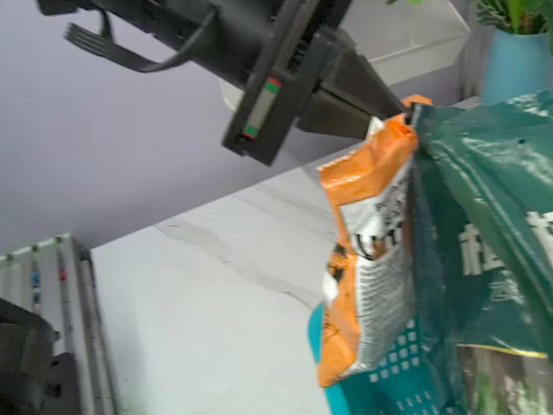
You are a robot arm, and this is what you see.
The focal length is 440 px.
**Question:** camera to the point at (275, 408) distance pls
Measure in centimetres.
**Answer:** about 42.7 cm

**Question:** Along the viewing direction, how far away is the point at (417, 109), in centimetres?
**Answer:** about 23.5 cm

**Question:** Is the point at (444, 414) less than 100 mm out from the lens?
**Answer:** no

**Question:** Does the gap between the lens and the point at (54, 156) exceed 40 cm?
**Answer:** yes

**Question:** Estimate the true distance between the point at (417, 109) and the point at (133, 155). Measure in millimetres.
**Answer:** about 515 mm

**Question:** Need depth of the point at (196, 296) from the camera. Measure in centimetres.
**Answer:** about 55.9 cm

